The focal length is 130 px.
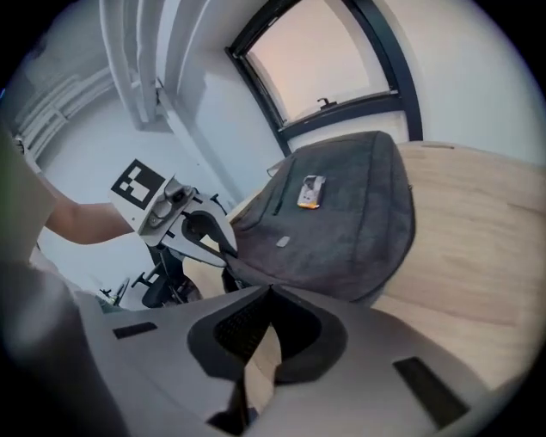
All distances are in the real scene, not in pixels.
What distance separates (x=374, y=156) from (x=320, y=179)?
118mm

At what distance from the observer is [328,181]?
0.785ft

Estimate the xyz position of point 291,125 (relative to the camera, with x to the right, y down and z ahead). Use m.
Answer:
(0.138, -0.687, 0.838)

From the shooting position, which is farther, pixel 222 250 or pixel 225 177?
pixel 225 177

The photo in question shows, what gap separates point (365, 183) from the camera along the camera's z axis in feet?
0.612

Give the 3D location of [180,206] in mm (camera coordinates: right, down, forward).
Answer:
(-131, -17, 163)

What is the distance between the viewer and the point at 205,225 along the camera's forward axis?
198 millimetres

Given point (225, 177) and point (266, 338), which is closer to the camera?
point (266, 338)

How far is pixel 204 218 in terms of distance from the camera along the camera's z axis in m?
0.185

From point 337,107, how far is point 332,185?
72.1 centimetres

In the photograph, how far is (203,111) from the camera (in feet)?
2.958

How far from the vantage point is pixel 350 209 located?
185 mm

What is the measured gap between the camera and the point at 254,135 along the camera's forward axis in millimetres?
910

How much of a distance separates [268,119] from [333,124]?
1.534 feet

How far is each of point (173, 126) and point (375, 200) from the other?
167.3cm

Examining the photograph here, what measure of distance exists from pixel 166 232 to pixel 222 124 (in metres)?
1.177

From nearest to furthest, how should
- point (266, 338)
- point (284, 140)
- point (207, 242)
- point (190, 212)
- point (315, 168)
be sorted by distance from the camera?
point (266, 338) < point (190, 212) < point (315, 168) < point (207, 242) < point (284, 140)

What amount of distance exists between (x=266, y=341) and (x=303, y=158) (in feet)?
1.218

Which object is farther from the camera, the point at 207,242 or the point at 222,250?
the point at 207,242

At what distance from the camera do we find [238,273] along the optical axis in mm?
155

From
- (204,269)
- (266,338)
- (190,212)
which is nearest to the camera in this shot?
(266,338)

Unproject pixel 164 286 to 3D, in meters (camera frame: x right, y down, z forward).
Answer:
(-1.098, 0.677, 0.998)

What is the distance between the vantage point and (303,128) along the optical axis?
809 mm
